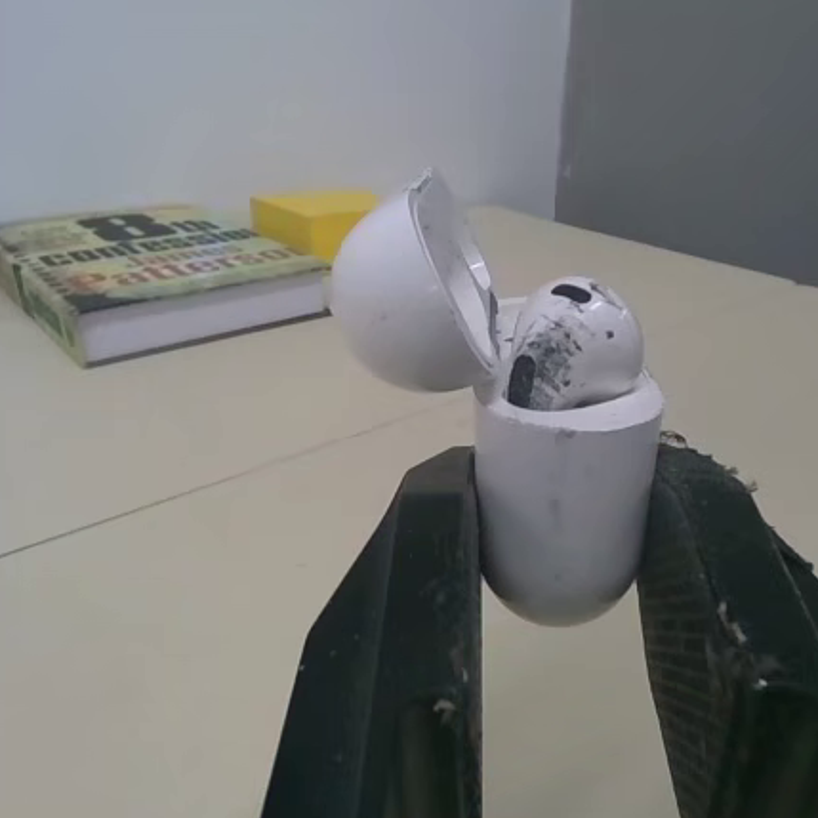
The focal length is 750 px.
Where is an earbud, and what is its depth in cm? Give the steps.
Pixel: (576, 346)
Endpoints: (513, 338), (642, 353)
Size in the image = √((642 - 513)² + (353 - 338)²) = 130 px
Actual size ≈ 1.3 cm
Distance = focal length × actual size / size in the image = 750 × 1.3 / 130 = 7.5 cm
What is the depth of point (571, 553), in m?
0.078
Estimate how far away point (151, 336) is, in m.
0.437
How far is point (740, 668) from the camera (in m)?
0.061
